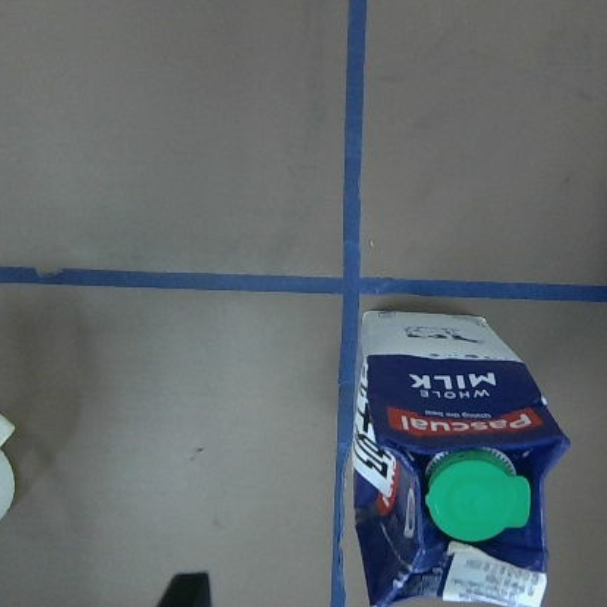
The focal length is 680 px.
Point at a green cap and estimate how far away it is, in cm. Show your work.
Position in the image: (477, 502)
Opposite edges: (425, 496), (530, 496)
Size in the image = 530 - 425 = 105 px
Physical size ≈ 3.6 cm
Distance from the camera = focal length · physical size / size in the image = 680 · 3.6 / 105 = 23.3 cm
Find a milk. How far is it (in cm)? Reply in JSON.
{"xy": [456, 469], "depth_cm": 23.3}
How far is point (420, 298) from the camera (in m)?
0.41
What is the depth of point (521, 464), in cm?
24.2
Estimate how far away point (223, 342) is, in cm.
41.8
